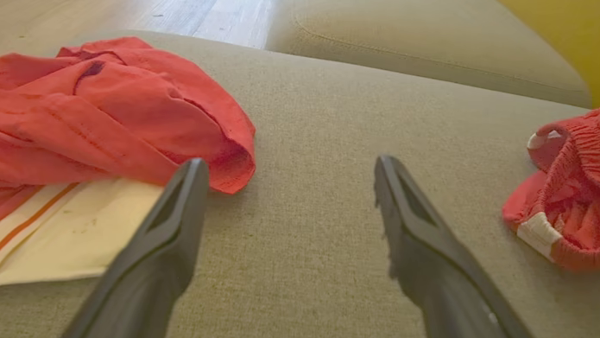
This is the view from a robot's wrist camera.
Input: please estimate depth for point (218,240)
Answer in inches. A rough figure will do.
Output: 10 inches.
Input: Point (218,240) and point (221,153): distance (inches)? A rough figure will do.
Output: 2 inches.
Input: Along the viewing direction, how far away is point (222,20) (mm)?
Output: 1374 millimeters.
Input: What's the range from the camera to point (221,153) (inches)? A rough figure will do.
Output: 11 inches.
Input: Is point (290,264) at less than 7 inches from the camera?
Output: No.
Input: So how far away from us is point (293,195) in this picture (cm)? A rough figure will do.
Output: 29 centimeters.
